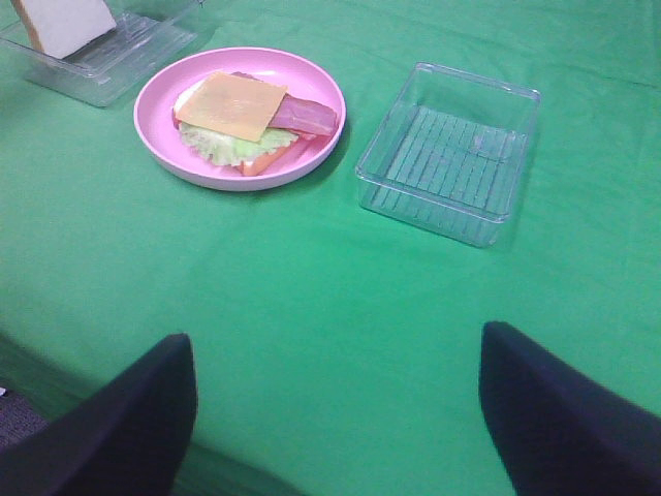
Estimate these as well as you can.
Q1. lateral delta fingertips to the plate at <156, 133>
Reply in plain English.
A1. In the left-right direction, the plate at <156, 133> is displaced from the claw by 15.5 centimetres left.

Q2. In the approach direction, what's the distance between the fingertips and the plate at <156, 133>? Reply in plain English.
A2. For the fingertips to be even with the plate at <156, 133>, the arm must advance 39.0 centimetres.

